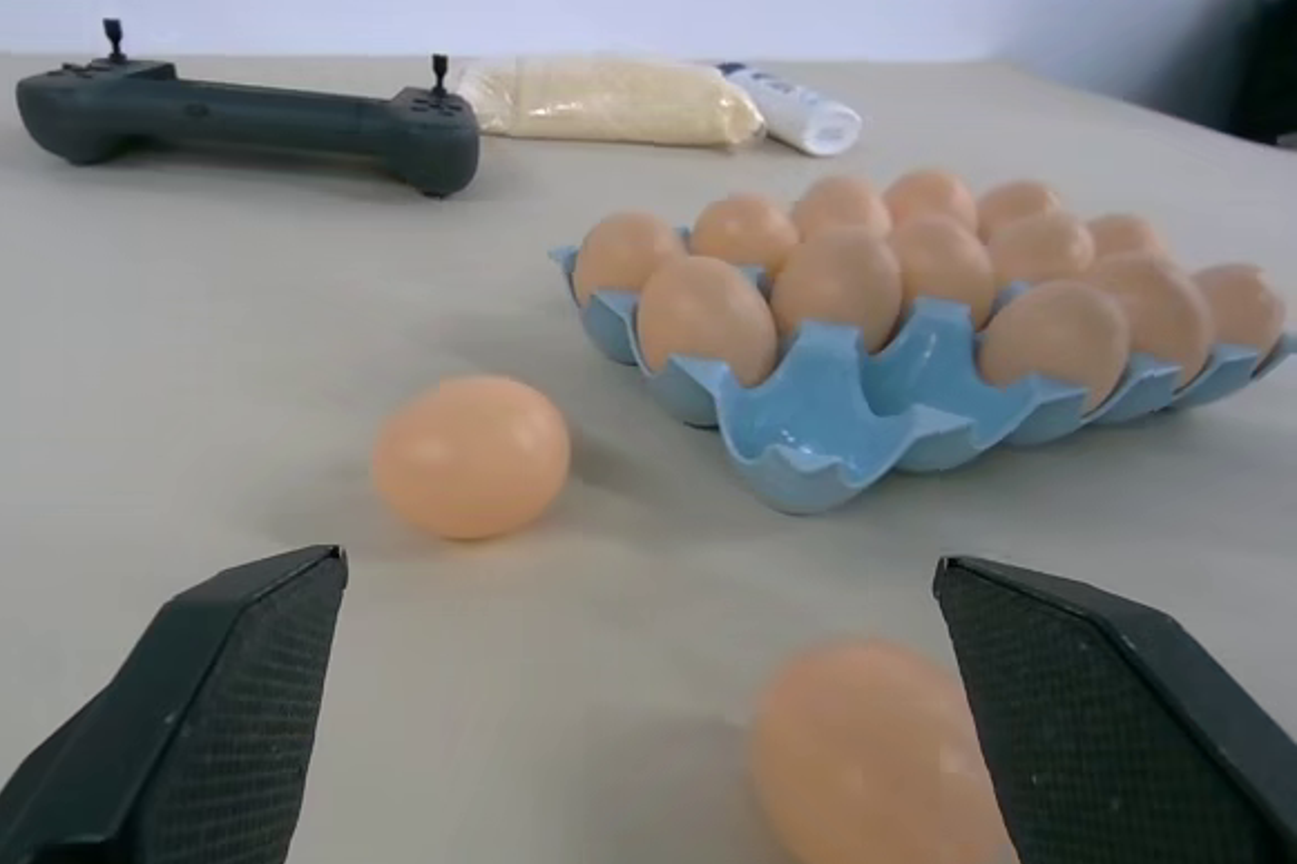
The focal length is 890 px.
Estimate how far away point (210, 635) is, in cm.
7.0
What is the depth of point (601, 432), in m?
0.27
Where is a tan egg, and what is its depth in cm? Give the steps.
Pixel: (1065, 331)
Endpoints: (1047, 375), (1072, 283)
Size in the image = sqrt((1072 - 1047)^2 + (375 - 283)^2) = 95 px
Actual size ≈ 2.8 cm
Distance = focal length * actual size / size in the image = 890 * 2.8 / 95 = 26.2 cm
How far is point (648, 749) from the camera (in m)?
0.17
